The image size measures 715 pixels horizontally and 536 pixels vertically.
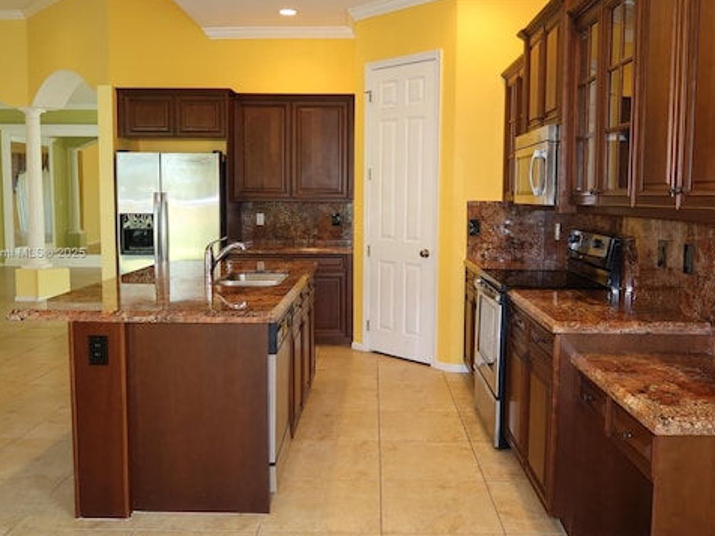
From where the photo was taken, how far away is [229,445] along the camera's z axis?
9.19ft

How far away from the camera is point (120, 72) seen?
6177 mm

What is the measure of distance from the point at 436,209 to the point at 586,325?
2654 mm

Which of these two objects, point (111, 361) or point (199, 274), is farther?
point (199, 274)

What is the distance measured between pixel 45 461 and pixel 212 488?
3.85 ft

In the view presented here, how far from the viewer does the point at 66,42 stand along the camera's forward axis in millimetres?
6758

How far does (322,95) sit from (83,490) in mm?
4161

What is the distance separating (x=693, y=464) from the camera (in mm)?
1771

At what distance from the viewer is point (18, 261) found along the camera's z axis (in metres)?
11.8

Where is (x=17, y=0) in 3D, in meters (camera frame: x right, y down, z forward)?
(-3.65, -2.87, 6.85)

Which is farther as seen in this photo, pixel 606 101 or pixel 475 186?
pixel 475 186

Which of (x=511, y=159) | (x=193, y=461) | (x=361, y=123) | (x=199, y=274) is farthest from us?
(x=361, y=123)

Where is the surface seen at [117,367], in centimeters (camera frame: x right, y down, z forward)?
(-101, 42, 272)

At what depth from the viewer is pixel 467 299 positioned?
4803mm

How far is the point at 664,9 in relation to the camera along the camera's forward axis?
218cm

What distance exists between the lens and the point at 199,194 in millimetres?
5792

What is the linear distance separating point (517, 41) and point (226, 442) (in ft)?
12.1

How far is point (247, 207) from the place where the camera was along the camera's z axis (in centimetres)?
641

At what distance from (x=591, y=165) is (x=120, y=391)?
7.68 ft

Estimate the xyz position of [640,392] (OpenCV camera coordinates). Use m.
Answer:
(0.86, 0.38, 1.91)

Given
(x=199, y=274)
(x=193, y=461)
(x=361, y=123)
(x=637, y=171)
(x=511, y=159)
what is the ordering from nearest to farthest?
(x=637, y=171)
(x=193, y=461)
(x=199, y=274)
(x=511, y=159)
(x=361, y=123)

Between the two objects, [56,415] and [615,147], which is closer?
[615,147]

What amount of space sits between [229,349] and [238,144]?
3.69 m
